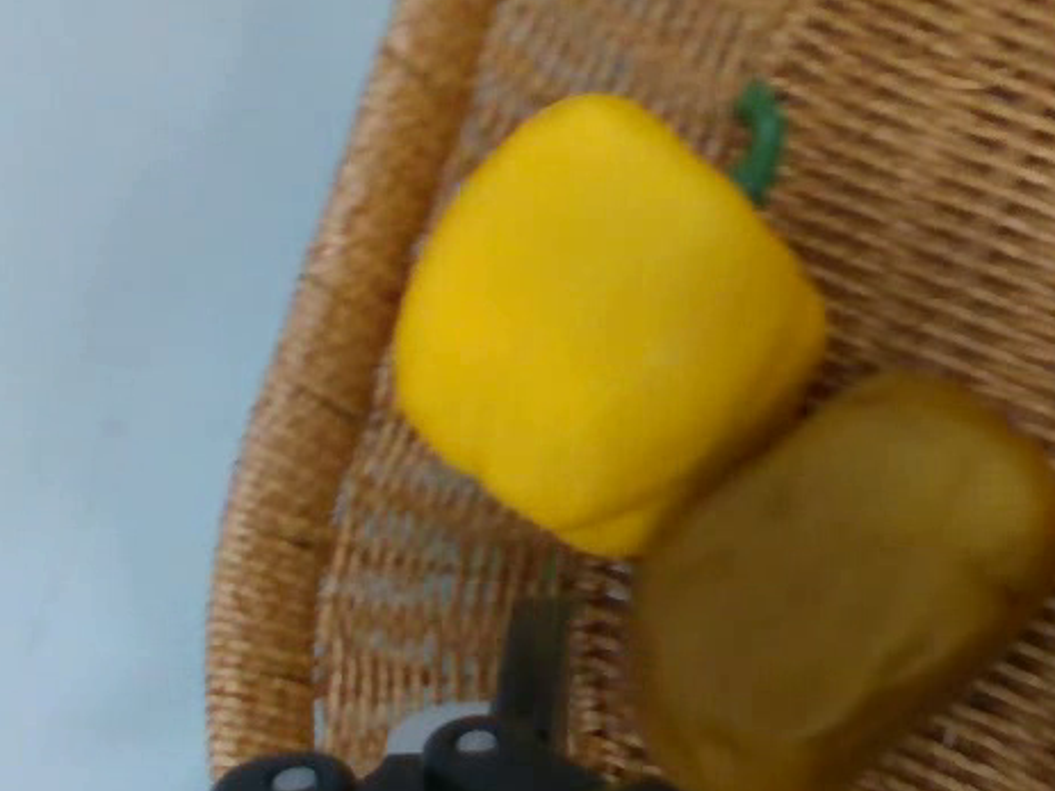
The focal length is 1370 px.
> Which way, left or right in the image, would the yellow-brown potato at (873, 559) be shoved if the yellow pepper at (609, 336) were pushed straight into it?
right
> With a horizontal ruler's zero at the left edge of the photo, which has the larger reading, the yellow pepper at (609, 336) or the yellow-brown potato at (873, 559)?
the yellow-brown potato
